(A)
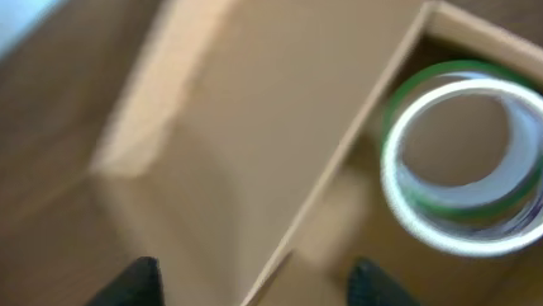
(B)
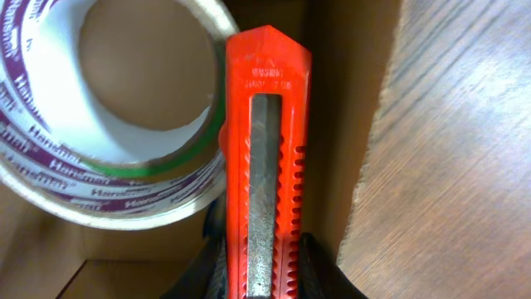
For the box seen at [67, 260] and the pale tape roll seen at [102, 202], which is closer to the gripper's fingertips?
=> the pale tape roll
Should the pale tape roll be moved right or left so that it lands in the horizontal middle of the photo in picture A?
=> left
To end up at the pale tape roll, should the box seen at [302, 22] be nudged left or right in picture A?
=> right
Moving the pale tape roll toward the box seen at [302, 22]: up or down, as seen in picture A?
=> up
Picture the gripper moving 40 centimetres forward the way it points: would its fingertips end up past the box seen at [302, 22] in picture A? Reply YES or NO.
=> YES
